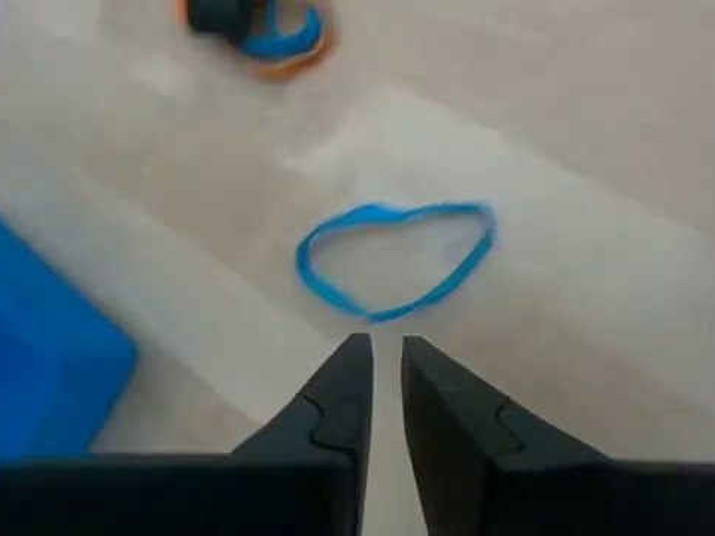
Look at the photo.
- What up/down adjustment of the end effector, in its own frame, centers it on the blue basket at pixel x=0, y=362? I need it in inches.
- Down: 3 inches.
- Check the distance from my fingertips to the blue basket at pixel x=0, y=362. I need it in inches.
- 9 inches.
